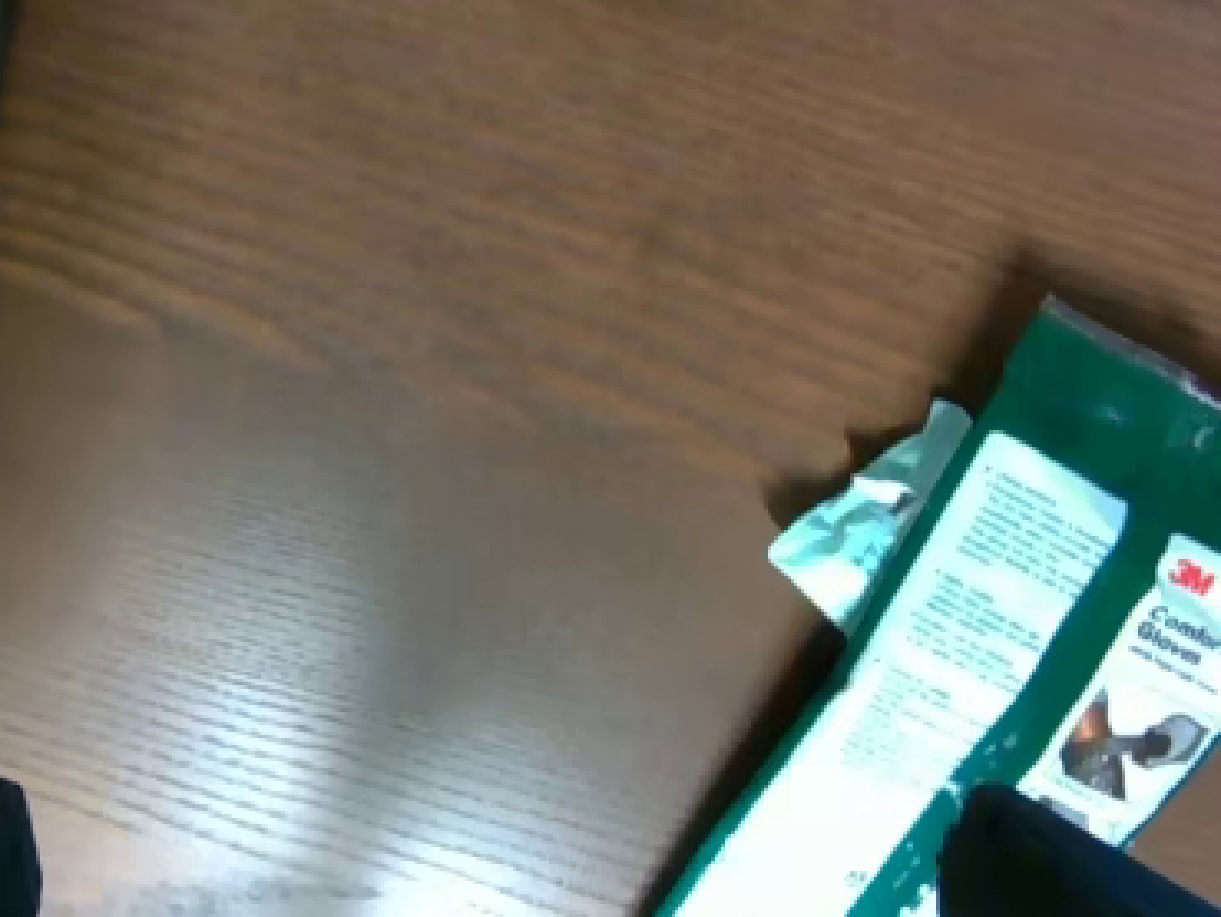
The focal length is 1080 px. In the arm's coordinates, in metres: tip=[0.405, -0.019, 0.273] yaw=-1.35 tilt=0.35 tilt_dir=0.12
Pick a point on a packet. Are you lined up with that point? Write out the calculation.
Packet: at (1116, 571)
Where the gripper would land: (447, 469)
Gap right in the picture: about 0.212 m
Gap up in the picture: about -0.026 m
Picture right, in the arm's axes = (cos(yaw), sin(yaw)) = (cos(-1.35), sin(-1.35)) = (0.219, -0.976)
Picture up, in the arm's axes = (-sin(yaw), cos(yaw)) = (0.976, 0.219)
Move = gap right * picture right + gap up * picture up = 0.212 * (0.219, -0.976) + (-0.026) * (0.976, 0.219) = (0.021, -0.213) m
New position = tip + move = (0.405, -0.019) + (0.021, -0.213) = (0.426, -0.232) m
Length of the move = sqrt(0.021^2 + (-0.213)^2) = 0.214 m
Lined up (within 0.02 m)? 0.214 >= 0.02, so no
